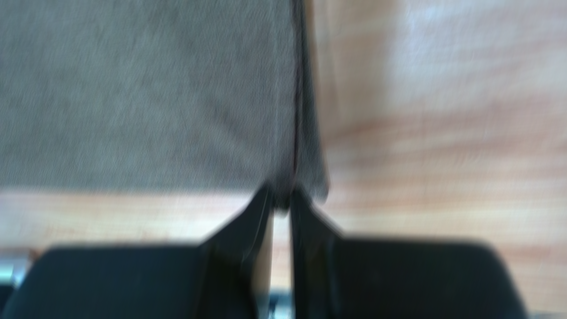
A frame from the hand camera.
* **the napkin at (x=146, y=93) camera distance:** 5.7 inches
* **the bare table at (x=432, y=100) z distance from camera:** 4.6 inches
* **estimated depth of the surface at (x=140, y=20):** 4.7 inches
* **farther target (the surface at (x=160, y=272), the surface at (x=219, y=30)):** the surface at (x=219, y=30)
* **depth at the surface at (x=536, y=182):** 5.1 inches
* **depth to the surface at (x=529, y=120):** 4.4 inches
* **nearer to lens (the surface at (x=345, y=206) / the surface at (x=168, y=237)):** the surface at (x=345, y=206)
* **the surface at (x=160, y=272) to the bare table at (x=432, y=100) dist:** 4.7 inches
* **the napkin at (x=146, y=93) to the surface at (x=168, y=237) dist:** 5.5 inches
